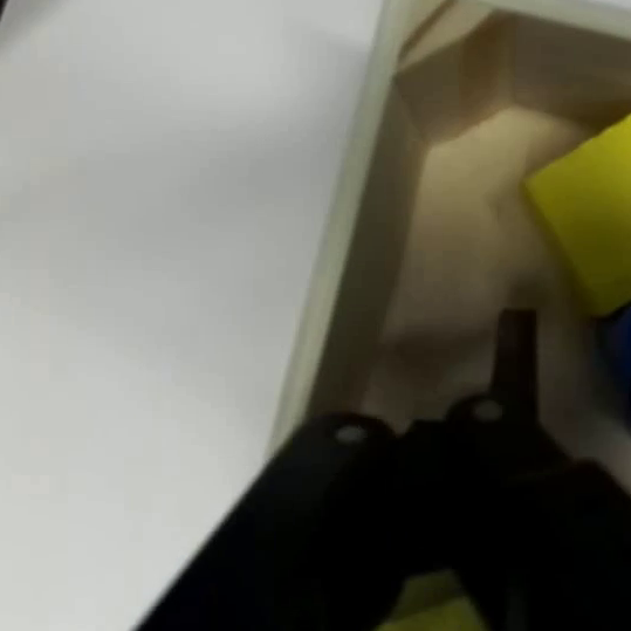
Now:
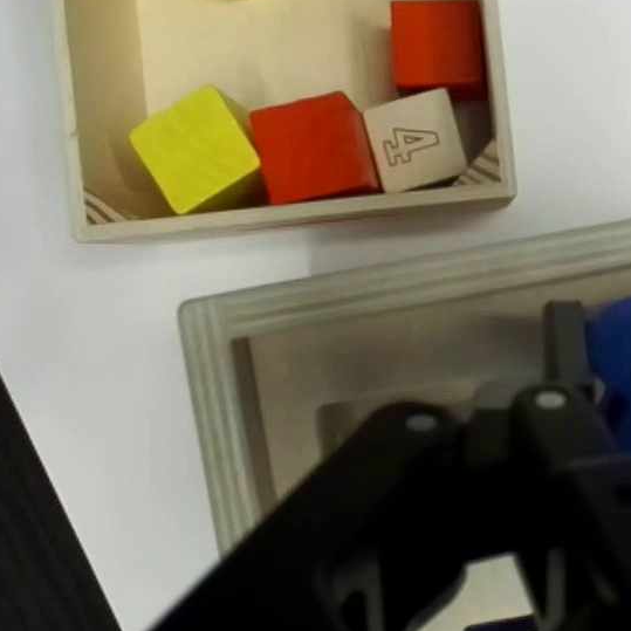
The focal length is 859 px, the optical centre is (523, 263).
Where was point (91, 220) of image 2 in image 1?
out of view
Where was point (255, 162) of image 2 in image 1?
out of view
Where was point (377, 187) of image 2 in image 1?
out of view
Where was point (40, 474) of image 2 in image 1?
hidden
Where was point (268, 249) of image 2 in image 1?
out of view
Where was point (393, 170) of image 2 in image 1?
out of view
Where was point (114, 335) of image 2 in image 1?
out of view
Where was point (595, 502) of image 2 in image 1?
on the gripper
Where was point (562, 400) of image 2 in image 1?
on the gripper
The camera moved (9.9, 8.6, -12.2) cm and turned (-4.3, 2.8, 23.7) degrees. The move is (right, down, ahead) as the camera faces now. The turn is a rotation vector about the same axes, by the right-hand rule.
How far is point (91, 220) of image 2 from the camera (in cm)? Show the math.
In image 1: out of view, so can't triangulate
Depth by eye ≈ 25.3 cm
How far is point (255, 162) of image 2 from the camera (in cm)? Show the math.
In image 1: out of view, so can't triangulate
Depth by eye ≈ 25.4 cm
